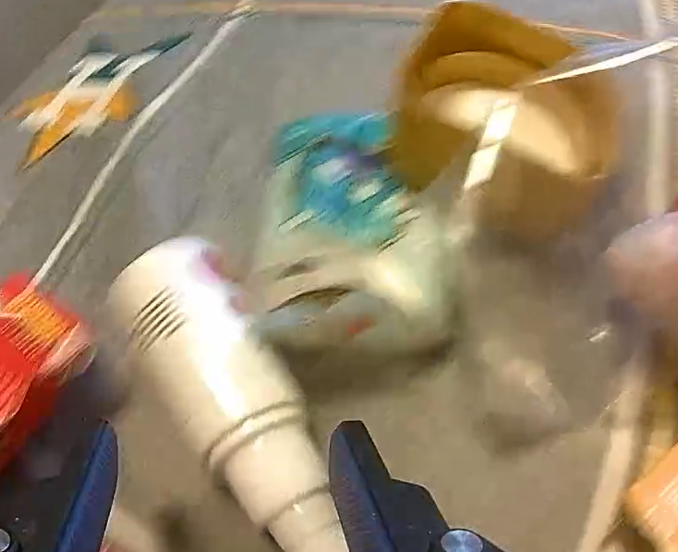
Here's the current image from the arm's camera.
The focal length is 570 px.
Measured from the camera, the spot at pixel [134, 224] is 202 millimeters away.
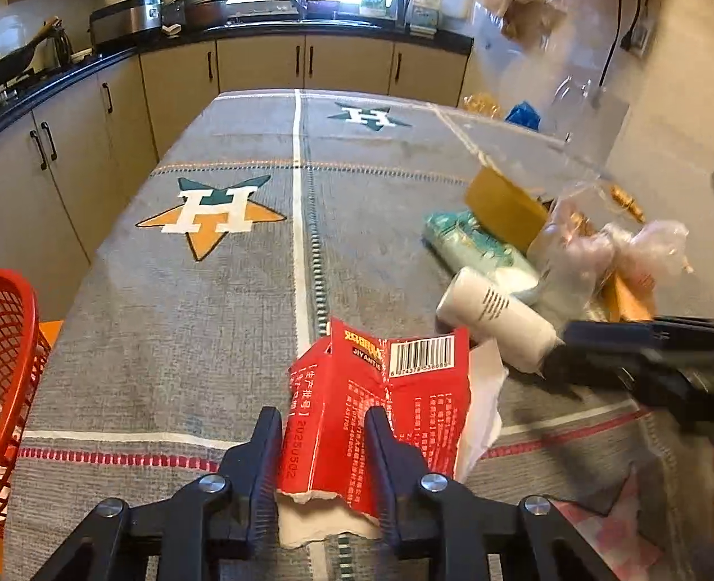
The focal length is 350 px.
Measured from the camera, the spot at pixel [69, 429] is 102 millimeters away.
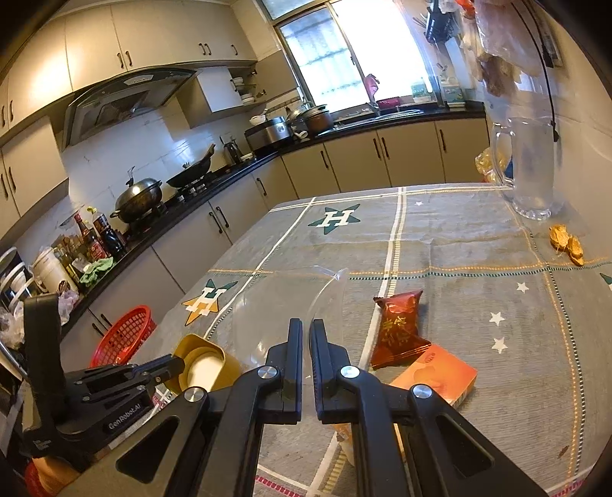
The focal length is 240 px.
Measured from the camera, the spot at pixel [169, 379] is 173 millimeters away.
